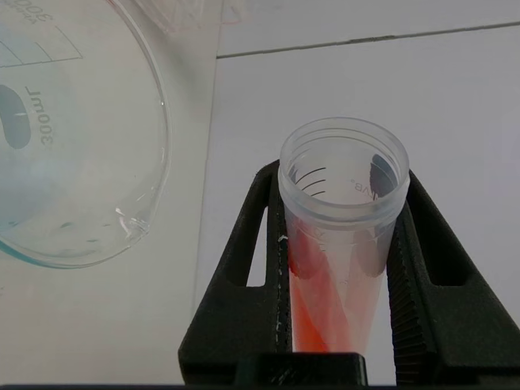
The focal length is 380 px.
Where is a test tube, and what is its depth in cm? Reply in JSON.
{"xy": [344, 163], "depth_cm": 12.4}
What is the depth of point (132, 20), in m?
0.269
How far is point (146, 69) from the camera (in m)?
0.298
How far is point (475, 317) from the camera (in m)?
0.072
